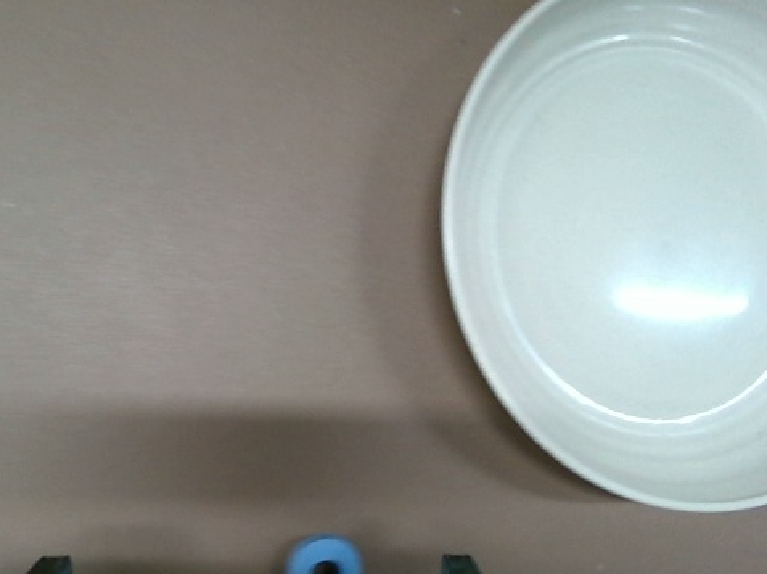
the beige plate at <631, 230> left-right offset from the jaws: right: 13.9 cm
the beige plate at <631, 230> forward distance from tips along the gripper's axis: 8.5 cm
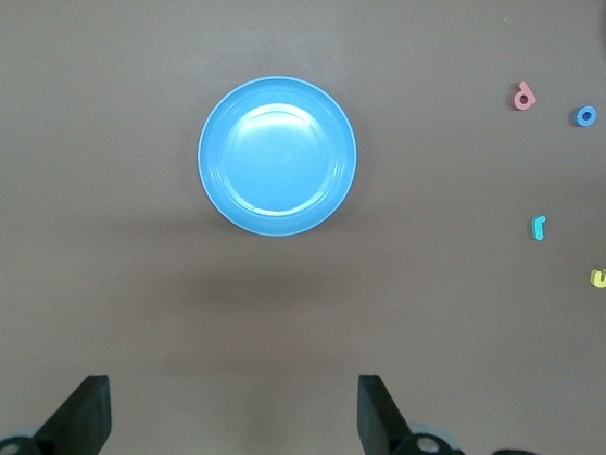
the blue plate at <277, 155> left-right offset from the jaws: right: 3.0 cm
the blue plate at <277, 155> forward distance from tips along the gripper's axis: 38.7 cm
